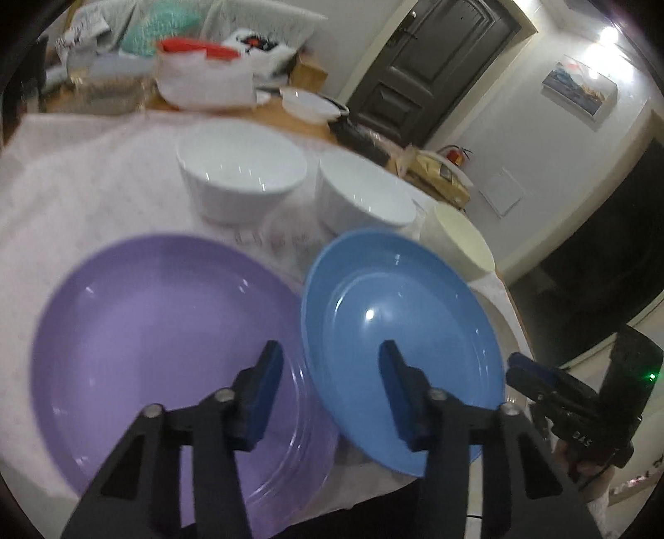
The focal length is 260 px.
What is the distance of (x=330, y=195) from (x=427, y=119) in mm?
2257

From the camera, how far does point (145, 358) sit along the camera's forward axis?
0.411 ft

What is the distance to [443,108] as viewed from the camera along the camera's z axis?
5.607ft

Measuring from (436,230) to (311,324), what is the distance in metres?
0.211

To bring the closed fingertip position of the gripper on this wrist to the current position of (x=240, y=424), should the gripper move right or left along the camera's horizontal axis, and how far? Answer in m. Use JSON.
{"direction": "left", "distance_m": 0.028}

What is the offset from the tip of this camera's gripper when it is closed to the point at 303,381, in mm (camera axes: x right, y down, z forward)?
(-19, 34, 32)

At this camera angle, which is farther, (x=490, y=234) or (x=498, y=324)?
(x=490, y=234)

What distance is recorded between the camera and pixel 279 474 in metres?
0.119

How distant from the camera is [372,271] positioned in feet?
0.704

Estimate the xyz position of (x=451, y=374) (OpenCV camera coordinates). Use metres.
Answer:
(0.106, 0.083, 0.197)

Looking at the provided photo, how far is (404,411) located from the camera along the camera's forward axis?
0.078 m

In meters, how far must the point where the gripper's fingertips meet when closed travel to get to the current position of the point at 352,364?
0.042

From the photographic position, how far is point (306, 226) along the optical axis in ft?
0.873

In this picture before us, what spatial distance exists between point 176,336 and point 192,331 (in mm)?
12

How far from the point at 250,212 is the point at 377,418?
0.585 feet

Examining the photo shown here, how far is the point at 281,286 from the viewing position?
174 mm

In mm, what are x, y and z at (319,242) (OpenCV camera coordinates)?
(-12, -40, 262)

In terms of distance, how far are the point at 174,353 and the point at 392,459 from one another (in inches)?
5.95

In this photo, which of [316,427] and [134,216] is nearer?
[316,427]

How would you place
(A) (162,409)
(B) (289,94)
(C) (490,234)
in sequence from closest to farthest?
(A) (162,409) < (B) (289,94) < (C) (490,234)

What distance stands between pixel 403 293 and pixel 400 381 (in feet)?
0.469

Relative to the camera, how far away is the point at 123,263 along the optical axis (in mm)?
135

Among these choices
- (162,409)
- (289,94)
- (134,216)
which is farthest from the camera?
(289,94)

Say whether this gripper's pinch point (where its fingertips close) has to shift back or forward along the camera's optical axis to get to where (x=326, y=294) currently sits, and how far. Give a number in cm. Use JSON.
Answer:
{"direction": "forward", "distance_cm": 4.5}

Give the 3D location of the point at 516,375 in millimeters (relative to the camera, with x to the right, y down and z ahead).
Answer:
(157, 80, 163)

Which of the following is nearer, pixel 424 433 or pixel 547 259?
pixel 424 433

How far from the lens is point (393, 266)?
0.226 m
